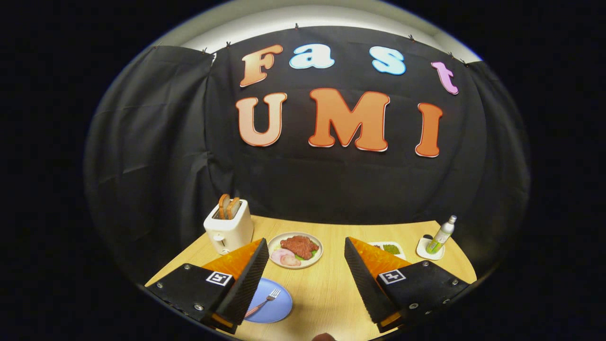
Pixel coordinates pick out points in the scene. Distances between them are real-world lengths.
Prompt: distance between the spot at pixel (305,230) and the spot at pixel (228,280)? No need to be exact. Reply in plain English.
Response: roughly 610 mm

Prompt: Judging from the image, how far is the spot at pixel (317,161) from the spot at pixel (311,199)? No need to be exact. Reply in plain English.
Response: About 231 mm, straight-line.

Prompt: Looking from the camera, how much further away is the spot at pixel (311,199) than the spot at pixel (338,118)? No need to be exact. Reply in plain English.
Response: Close to 178 mm.

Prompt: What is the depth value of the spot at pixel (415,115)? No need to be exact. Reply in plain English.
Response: It's roughly 519 mm from the lens.

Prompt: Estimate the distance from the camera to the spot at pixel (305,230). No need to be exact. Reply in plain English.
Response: Around 637 mm.

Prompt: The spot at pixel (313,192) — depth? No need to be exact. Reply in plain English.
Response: I'd estimate 784 mm.

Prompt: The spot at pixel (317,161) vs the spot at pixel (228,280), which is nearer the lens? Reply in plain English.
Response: Going with the spot at pixel (228,280).

